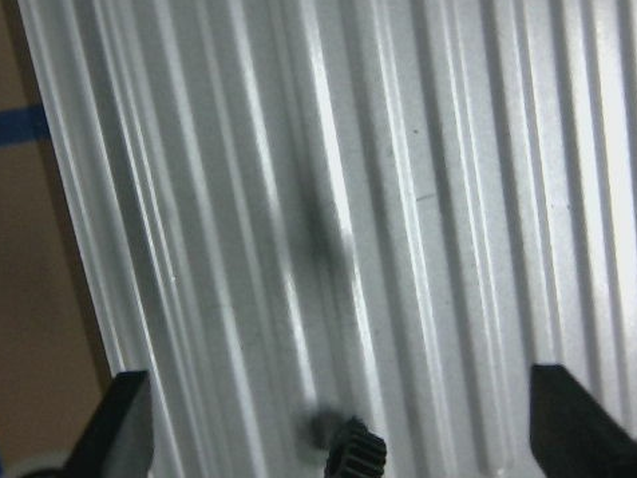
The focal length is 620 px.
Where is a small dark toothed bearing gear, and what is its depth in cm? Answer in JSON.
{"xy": [357, 451], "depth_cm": 19.2}
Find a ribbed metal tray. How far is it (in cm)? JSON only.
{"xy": [366, 79], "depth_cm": 18.0}
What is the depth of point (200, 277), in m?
0.187
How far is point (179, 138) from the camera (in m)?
0.179
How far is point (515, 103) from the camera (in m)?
0.184
